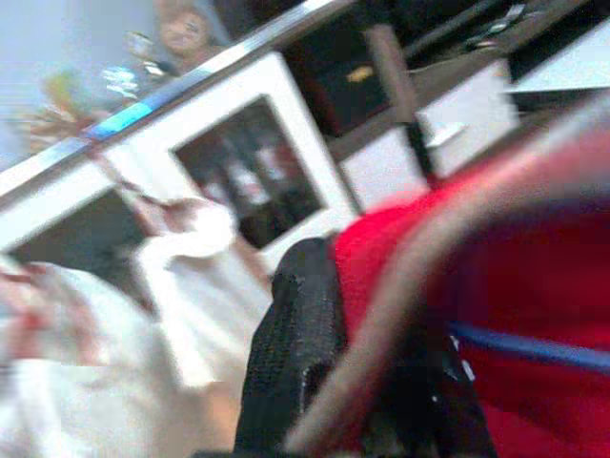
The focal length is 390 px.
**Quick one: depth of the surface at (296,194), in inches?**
35.8

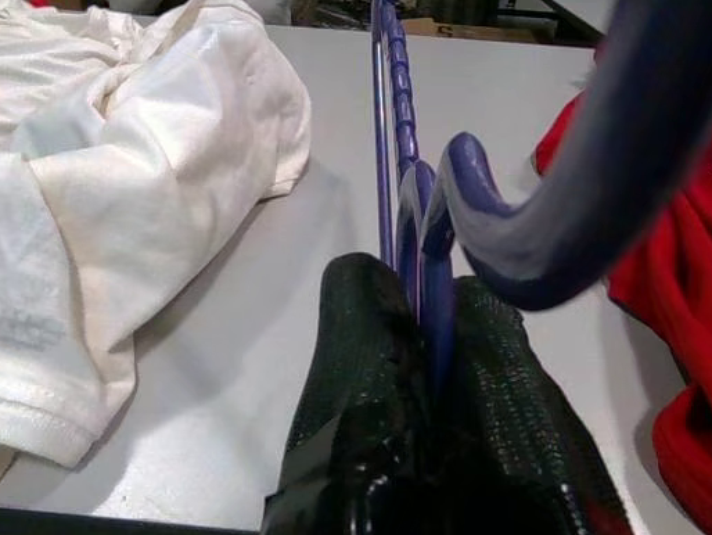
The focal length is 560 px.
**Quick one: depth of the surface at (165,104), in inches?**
9.3

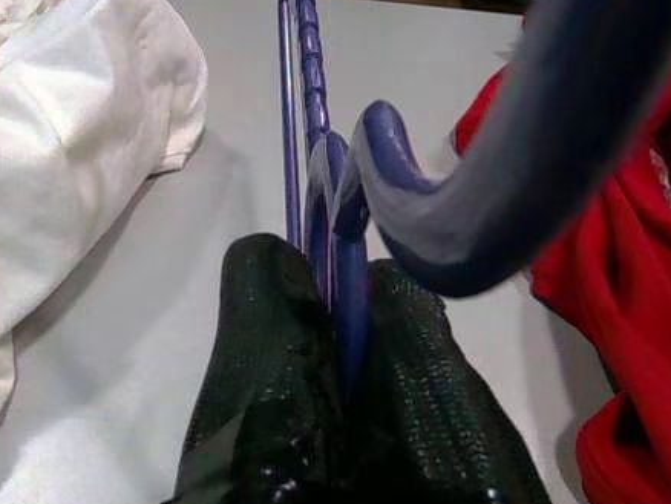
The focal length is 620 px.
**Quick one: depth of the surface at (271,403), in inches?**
2.4

